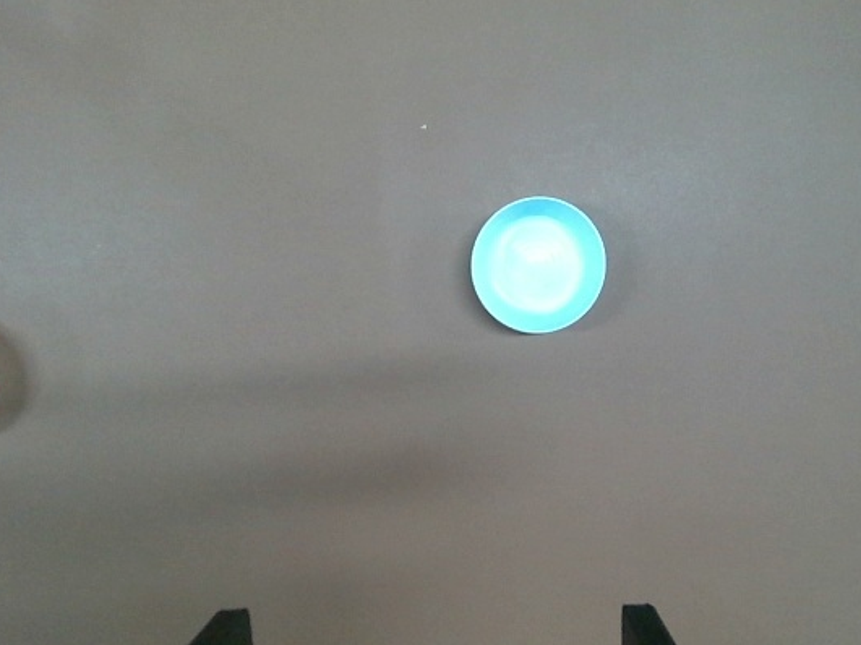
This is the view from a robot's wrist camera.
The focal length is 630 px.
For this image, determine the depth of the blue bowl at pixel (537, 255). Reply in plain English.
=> The blue bowl at pixel (537, 255) has a depth from the camera of 23.3 inches.
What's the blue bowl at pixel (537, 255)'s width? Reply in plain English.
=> To fit around the blue bowl at pixel (537, 255), the fingers should spread 4.8 inches.
